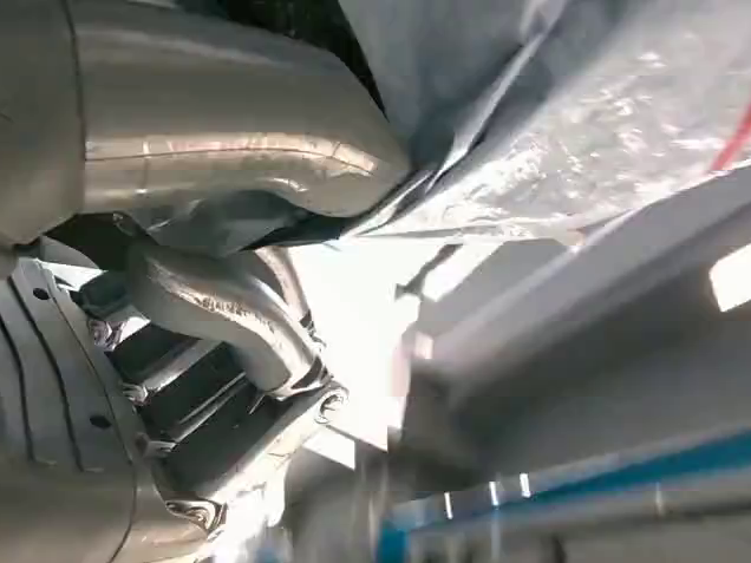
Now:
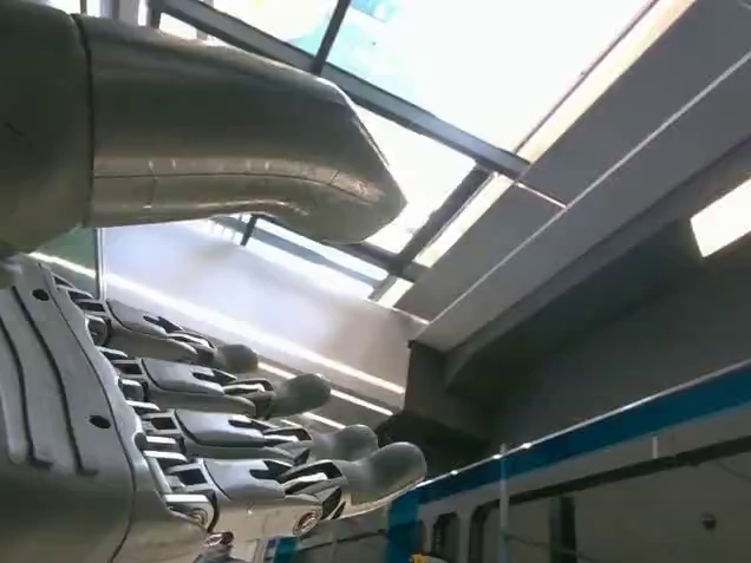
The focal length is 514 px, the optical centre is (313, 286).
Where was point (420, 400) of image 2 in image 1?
[417, 429]
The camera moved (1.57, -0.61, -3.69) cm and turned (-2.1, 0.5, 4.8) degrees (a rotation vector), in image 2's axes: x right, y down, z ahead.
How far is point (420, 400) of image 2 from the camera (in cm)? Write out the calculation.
Same point in image 1: (417, 429)
Lens distortion: small
With the camera's turn undone = (417, 429) rotated by (2.1, -0.5, -4.8) degrees = (422, 400)
Shift in x = 422 - 420 = 2 px, too small to triangulate
Estimated depth ≈ 578.1 cm
